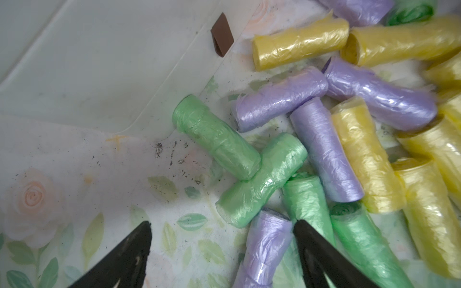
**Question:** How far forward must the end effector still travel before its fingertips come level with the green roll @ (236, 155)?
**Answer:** 8.5 centimetres.

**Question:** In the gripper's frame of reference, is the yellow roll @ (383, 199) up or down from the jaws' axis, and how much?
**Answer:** 3.4 centimetres down.

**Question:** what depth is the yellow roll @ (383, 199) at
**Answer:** 16.0 centimetres.

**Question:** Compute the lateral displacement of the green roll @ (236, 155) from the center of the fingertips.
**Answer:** 1.0 centimetres to the right.

